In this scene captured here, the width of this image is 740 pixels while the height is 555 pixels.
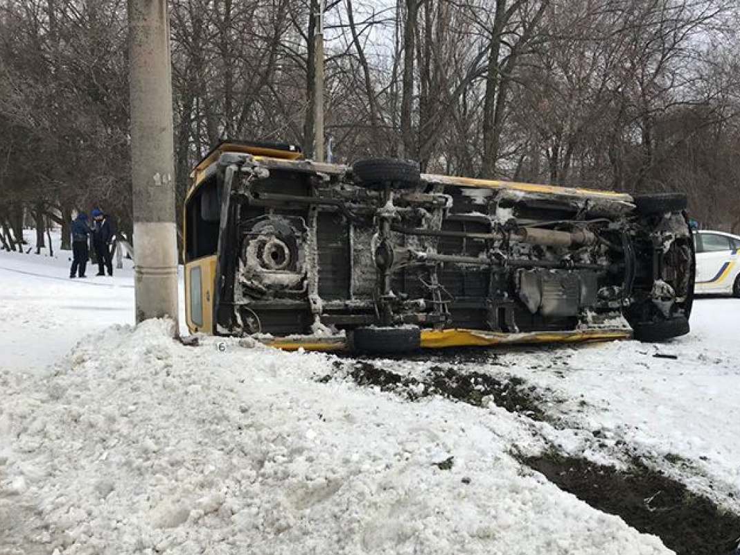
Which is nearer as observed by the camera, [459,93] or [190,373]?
[190,373]

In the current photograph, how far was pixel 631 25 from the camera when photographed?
17.0 metres

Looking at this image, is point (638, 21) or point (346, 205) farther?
point (638, 21)

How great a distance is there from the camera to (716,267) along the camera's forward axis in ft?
39.8

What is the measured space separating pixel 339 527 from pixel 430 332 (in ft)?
10.2

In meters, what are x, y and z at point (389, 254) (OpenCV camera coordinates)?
(0.17, -0.20, 5.14)

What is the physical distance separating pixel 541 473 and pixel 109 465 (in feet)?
7.13

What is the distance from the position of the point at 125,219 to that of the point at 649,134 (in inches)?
719

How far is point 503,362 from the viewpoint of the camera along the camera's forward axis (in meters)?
5.30

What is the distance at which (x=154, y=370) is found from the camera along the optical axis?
402 cm

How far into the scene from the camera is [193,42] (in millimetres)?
15679

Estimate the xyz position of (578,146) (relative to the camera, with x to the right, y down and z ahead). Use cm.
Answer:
(615, -385, 1757)

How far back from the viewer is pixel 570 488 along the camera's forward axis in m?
2.86

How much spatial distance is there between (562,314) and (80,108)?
49.7ft

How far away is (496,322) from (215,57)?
43.5 feet

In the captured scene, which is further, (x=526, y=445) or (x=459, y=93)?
(x=459, y=93)

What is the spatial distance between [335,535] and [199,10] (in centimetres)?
1584

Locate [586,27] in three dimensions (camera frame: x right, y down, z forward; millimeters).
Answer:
(5940, -6861, 16370)

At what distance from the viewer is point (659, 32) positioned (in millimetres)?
18947

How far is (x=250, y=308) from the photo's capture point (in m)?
4.97

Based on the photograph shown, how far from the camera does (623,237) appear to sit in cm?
656

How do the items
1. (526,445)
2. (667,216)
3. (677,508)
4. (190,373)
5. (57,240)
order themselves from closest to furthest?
(677,508), (526,445), (190,373), (667,216), (57,240)

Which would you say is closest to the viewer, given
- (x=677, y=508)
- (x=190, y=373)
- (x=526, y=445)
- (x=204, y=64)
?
(x=677, y=508)
